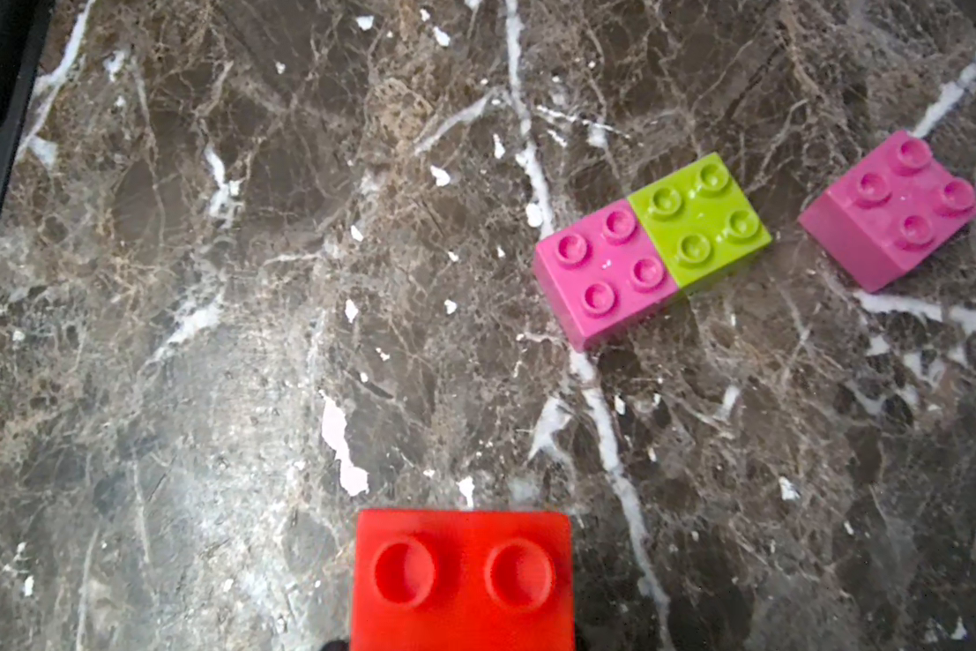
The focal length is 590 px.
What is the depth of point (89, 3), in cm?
24.3
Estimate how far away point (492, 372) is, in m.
0.192
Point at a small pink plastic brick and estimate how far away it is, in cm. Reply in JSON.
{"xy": [894, 209], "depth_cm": 17.5}
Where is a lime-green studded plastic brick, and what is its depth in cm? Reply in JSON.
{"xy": [700, 220], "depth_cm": 17.9}
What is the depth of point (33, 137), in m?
0.229
